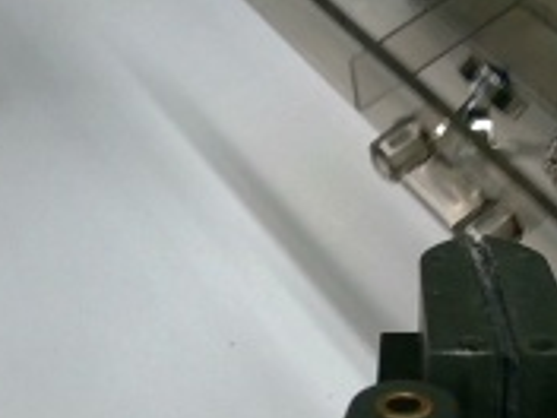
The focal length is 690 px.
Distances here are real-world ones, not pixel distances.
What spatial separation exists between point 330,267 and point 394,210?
29 millimetres

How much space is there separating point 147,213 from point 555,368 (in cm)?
18.0

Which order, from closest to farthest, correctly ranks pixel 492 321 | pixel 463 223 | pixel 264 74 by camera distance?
1. pixel 492 321
2. pixel 463 223
3. pixel 264 74

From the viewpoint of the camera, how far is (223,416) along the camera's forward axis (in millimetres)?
195

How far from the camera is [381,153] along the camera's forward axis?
12.7cm

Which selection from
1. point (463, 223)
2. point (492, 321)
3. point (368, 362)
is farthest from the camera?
point (368, 362)

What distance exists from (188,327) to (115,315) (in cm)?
2.3

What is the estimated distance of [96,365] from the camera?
210 millimetres

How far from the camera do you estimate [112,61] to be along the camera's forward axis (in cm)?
27.5

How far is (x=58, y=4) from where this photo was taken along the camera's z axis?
296mm

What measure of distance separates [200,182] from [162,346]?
0.191 ft

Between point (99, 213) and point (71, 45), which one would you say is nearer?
point (99, 213)

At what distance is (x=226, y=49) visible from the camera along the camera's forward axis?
0.890ft

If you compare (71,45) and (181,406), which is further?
(71,45)

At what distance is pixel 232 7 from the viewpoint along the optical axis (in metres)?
0.283

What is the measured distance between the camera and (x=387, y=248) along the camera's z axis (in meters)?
0.215

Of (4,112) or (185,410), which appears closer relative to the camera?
(185,410)

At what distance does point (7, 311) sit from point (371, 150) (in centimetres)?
14.1

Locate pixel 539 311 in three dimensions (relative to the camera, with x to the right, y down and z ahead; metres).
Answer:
(0.032, 0.013, 0.080)

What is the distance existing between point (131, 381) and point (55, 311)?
34 millimetres

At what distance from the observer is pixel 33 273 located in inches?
9.05

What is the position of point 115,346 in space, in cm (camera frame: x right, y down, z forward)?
(-4.6, 4.1, 21.2)

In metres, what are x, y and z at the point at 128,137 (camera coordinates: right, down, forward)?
(-0.050, -0.024, 0.254)
